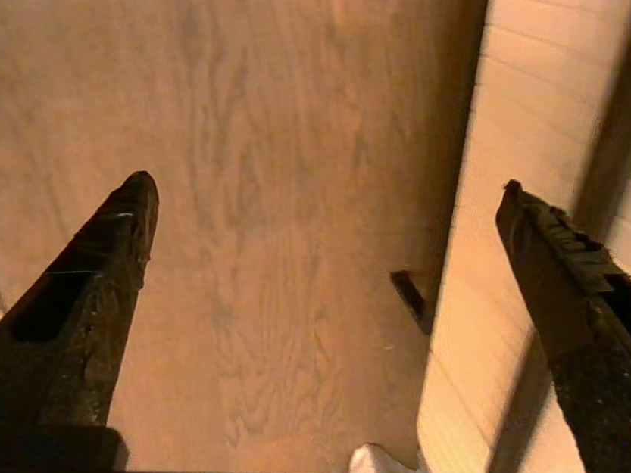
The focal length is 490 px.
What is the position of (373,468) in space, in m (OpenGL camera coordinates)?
(0.087, -0.357, -0.763)

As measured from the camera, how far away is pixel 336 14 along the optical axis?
43.5 centimetres

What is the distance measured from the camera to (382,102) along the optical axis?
49.3cm

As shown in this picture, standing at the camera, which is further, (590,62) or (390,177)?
(390,177)

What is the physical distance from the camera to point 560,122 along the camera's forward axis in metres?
0.29

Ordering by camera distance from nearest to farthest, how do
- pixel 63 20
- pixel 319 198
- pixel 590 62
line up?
pixel 590 62 < pixel 63 20 < pixel 319 198

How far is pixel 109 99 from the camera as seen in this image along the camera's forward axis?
16.48 inches

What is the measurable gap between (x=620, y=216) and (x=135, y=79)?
37.5 cm

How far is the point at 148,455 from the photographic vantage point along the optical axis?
68.2cm

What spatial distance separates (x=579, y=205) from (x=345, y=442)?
61.0cm

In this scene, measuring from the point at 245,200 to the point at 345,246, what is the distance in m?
0.14

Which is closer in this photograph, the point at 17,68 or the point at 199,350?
the point at 17,68

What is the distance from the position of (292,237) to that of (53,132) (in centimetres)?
26.4

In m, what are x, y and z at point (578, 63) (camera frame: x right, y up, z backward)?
(0.139, 0.093, -0.264)

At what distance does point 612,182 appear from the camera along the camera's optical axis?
252 millimetres

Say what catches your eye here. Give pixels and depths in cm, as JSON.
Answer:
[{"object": "wooden floor", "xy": [254, 178], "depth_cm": 49.9}]

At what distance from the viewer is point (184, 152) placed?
465 mm

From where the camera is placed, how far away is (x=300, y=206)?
1.750ft
